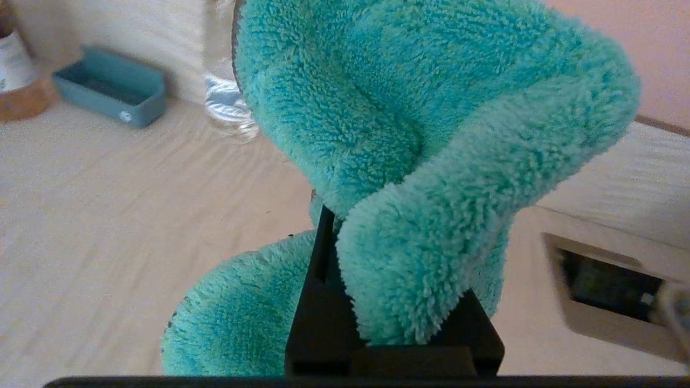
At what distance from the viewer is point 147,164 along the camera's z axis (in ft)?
1.241

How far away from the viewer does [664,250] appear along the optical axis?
487 mm

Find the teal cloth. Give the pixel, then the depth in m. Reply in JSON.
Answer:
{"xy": [409, 134], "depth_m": 0.098}

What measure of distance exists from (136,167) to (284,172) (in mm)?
158

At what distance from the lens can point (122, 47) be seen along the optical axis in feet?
1.404

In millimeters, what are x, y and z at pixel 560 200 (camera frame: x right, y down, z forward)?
(294, 7, 476)

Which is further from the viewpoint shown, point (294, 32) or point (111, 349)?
point (111, 349)

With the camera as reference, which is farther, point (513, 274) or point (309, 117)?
point (513, 274)

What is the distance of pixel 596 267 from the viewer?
1.263 feet

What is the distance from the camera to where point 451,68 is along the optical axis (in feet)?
0.298

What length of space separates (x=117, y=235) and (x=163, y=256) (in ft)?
0.161

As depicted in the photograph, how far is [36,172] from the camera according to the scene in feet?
1.120

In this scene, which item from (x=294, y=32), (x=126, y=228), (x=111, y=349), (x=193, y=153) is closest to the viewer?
(x=294, y=32)

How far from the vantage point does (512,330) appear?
0.338 m

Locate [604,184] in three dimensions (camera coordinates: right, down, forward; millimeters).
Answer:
(336, -14, 450)

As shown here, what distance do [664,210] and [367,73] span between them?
562 millimetres

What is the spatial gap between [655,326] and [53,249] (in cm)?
60.6

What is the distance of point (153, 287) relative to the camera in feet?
0.944
